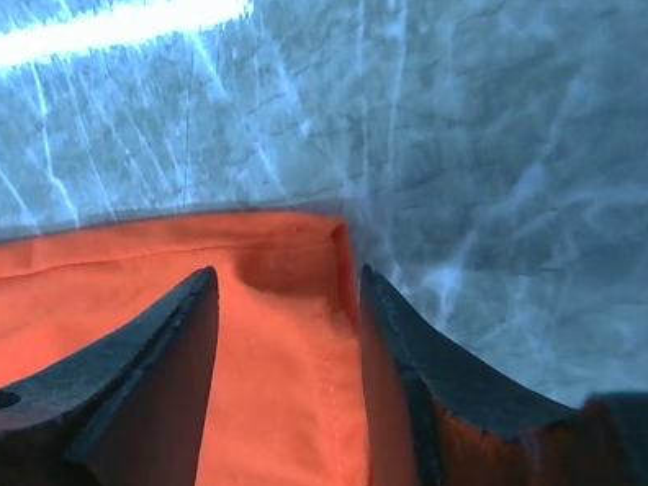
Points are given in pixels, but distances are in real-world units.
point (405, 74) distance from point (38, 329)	0.136 m
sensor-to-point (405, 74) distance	0.142 m
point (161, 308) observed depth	0.117 m
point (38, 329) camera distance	0.198 m
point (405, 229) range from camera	0.158 m
